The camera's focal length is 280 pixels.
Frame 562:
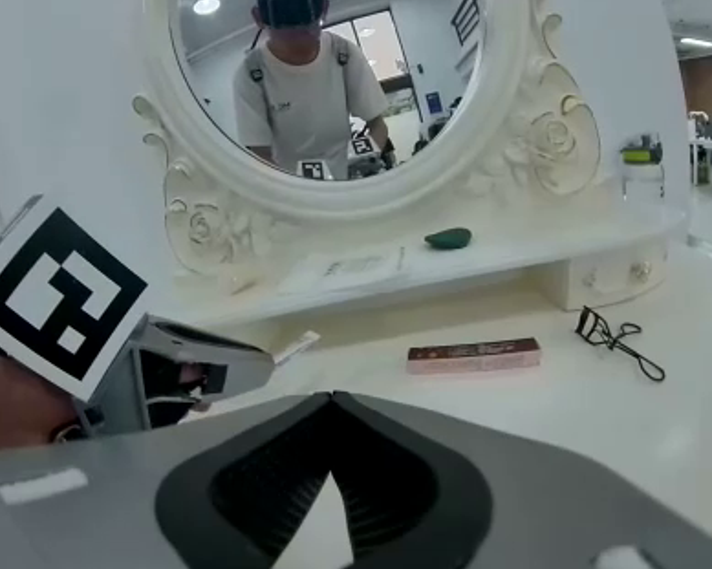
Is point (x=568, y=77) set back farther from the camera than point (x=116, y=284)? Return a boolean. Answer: True
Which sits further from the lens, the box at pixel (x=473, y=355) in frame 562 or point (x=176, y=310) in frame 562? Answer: Point (x=176, y=310) in frame 562.
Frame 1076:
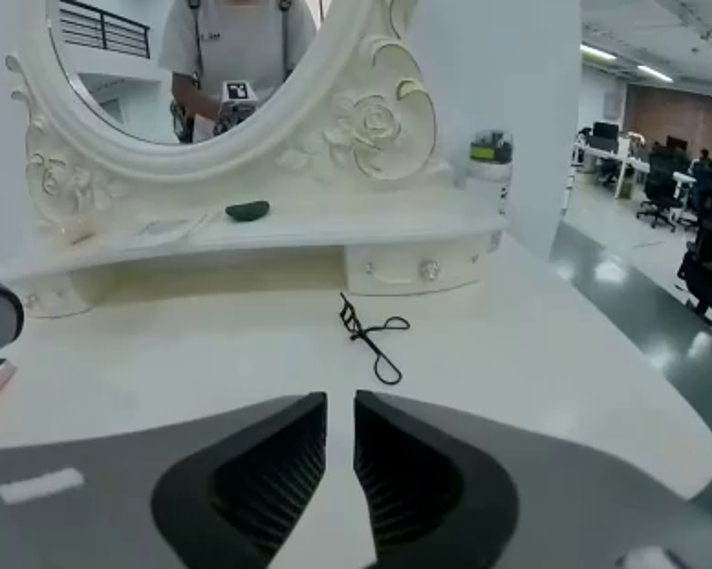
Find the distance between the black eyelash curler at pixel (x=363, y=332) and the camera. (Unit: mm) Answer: 278 millimetres.
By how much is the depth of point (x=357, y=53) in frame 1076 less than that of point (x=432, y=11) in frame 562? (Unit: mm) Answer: 3302 millimetres.
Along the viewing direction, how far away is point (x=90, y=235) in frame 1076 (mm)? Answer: 309 millimetres.
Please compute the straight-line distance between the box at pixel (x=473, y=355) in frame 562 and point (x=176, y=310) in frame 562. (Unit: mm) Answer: 388 millimetres.
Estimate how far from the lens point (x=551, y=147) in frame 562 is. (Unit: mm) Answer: 293 millimetres.
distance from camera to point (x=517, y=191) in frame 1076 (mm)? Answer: 429 millimetres.
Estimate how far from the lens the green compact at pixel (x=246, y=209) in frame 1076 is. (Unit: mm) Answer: 316 millimetres.
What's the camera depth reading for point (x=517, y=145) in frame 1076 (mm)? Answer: 376 millimetres.
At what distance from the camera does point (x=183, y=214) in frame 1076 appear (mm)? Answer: 334 millimetres.
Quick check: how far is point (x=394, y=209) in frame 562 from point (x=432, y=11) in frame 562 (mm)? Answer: 5945 millimetres.
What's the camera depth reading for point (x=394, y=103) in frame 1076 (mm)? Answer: 306 millimetres.
